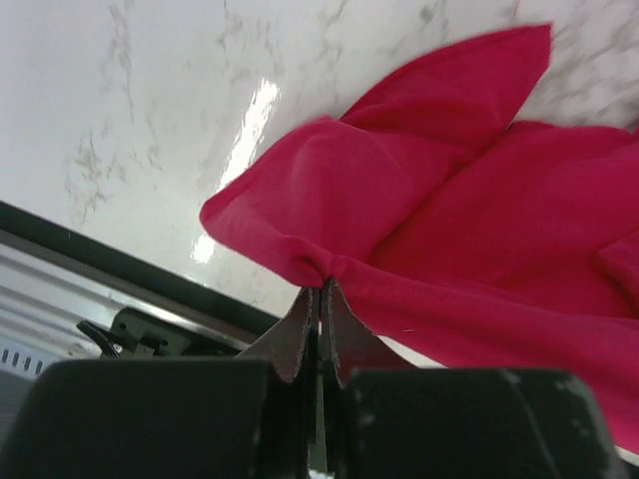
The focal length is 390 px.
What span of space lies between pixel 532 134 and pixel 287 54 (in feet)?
0.658

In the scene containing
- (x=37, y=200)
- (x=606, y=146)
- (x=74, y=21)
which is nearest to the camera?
(x=74, y=21)

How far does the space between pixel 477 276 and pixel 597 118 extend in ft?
0.550

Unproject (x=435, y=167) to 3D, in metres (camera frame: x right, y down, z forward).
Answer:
(0.084, -0.056, 0.296)

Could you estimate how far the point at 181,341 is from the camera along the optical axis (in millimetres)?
359

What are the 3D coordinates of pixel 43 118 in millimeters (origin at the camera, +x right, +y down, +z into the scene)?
(-224, -98, 308)

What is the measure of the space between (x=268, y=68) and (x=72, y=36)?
147 mm

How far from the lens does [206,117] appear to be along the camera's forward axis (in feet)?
1.018

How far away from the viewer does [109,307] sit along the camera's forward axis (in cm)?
36.1

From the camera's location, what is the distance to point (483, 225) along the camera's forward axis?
29.9 cm

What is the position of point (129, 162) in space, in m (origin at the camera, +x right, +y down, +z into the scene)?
(-0.161, -0.065, 0.320)

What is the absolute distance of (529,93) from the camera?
302mm

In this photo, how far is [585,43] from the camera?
0.979ft

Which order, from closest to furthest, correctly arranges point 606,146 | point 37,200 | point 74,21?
point 74,21, point 606,146, point 37,200

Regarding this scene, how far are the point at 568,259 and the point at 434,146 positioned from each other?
136mm

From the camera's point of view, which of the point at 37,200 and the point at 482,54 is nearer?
the point at 482,54

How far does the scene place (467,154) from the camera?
12.09 inches

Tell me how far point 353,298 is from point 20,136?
1.022ft

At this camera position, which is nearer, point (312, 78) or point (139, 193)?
point (312, 78)

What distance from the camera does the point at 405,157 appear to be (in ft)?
0.933

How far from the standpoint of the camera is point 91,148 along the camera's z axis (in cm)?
31.6

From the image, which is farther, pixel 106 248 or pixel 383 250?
pixel 106 248

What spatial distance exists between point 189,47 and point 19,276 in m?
0.255
